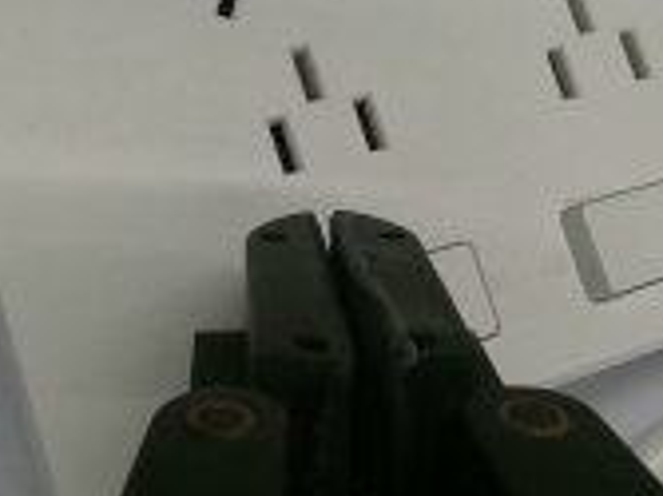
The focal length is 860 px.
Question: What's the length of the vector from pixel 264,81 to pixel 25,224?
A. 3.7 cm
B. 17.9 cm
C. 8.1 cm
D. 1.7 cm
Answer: A

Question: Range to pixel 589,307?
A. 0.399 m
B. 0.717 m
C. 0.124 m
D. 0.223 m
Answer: C

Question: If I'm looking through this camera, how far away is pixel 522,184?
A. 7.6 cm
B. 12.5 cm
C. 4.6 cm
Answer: B

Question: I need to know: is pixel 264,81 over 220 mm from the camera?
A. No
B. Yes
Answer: A

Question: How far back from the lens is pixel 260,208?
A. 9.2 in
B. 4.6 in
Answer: B

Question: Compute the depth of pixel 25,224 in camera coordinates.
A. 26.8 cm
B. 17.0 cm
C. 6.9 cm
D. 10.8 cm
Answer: D

